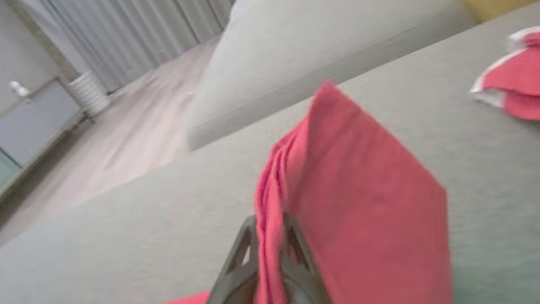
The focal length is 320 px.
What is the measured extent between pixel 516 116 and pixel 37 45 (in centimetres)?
399.1

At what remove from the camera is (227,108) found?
60.9cm

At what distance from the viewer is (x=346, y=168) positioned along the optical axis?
124mm

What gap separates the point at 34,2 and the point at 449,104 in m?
4.472

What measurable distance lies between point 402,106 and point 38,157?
9.094 ft

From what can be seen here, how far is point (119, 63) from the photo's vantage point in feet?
12.723

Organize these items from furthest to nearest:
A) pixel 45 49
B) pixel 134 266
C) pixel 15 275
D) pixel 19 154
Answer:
pixel 45 49
pixel 19 154
pixel 15 275
pixel 134 266

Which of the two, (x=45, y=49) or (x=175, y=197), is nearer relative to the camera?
(x=175, y=197)

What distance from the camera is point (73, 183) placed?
190.9 cm

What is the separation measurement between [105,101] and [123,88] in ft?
1.960

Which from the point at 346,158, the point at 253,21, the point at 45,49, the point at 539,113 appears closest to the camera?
the point at 346,158

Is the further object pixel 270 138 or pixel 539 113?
pixel 270 138

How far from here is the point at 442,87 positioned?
0.266 m

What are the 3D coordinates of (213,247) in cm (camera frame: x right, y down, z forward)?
(-4.2, 7.1, 22.7)

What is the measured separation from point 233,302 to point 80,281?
281 mm

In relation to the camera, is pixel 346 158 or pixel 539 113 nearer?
pixel 346 158

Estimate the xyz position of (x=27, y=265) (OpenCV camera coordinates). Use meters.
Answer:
(-0.303, 0.140, 0.367)

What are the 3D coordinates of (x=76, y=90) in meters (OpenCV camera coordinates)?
(-1.839, -0.583, 3.058)

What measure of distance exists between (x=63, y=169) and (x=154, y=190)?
7.744 feet

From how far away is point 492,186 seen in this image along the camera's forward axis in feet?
0.554

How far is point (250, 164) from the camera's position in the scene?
0.299m

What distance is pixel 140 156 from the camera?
5.622 feet

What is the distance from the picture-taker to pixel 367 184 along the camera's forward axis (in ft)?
0.405
